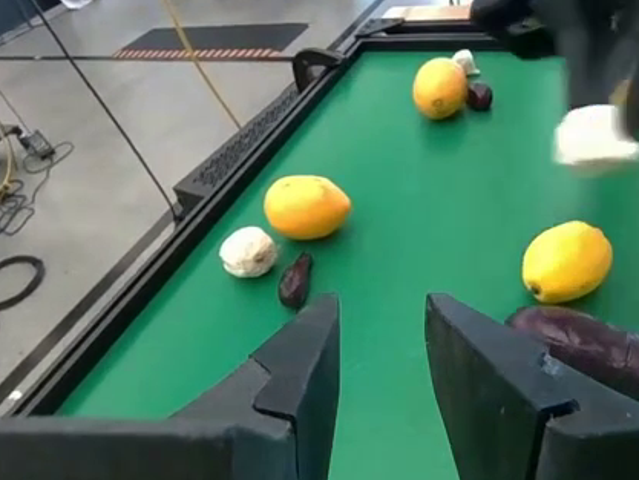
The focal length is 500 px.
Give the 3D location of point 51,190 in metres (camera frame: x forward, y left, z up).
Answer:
(2.430, 1.291, 0.237)

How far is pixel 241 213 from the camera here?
0.512 m

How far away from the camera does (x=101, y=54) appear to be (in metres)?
3.803

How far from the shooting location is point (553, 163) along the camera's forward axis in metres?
0.459

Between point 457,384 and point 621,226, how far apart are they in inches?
14.64

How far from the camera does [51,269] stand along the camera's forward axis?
1969 millimetres

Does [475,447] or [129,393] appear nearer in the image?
[475,447]

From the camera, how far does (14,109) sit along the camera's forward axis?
3200mm

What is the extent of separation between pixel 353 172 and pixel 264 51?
9.235ft

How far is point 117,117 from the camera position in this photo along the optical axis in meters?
2.901

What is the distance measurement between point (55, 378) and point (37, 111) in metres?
3.382

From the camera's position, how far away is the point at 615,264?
0.361m

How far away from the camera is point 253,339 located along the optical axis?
389mm

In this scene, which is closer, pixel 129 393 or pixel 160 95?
pixel 129 393

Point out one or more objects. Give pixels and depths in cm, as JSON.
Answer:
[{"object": "yellow lemon", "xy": [564, 261], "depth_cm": 32.5}]

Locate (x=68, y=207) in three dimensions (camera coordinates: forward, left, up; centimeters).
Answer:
(228.6, 113.8, 14.7)

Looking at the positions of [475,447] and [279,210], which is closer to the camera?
[475,447]

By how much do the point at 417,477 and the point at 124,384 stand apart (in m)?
0.230
